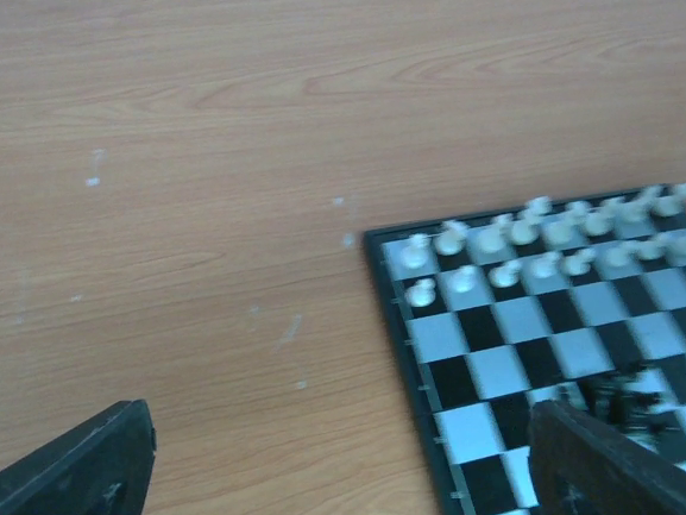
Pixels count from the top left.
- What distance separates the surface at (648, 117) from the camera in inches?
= 18.4
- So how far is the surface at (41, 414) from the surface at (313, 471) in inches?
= 7.0
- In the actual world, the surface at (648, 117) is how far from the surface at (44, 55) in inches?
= 23.9
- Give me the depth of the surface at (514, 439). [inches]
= 11.4
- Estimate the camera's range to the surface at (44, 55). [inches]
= 18.0
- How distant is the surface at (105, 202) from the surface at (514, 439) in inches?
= 13.8
